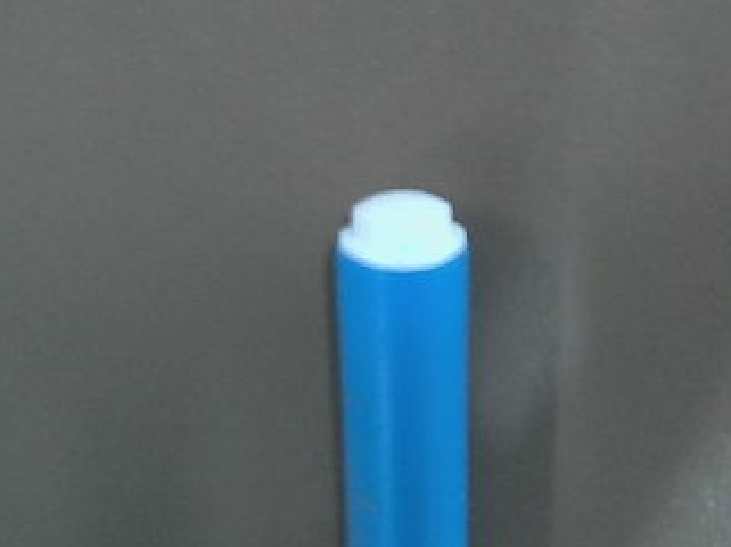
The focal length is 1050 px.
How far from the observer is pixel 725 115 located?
0.414ft

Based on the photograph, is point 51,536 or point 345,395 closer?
point 345,395

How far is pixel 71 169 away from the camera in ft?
0.43

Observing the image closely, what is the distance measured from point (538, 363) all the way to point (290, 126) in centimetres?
4.4

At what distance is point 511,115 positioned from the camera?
0.13 metres

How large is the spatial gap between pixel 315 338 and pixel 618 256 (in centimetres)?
4.0

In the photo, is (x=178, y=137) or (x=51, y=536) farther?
(x=51, y=536)

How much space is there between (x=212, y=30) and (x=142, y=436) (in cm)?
5.7

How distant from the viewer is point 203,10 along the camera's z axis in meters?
0.12

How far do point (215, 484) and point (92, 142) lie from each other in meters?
0.05

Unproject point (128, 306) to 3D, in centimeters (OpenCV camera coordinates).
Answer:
(-3.1, 0.4, 13.8)

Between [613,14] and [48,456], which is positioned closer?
[613,14]

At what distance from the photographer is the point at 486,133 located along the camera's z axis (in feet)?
0.42

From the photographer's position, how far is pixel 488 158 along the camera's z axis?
12.9cm

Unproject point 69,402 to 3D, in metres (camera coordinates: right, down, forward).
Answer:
(-0.040, 0.018, 0.144)

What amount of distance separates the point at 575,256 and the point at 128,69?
2.37 inches

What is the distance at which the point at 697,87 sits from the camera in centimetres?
12.5

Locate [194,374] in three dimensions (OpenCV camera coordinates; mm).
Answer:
(-23, 14, 141)

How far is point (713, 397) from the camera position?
13.9cm

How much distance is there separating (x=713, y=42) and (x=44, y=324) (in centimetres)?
9.2

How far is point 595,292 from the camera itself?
0.14m
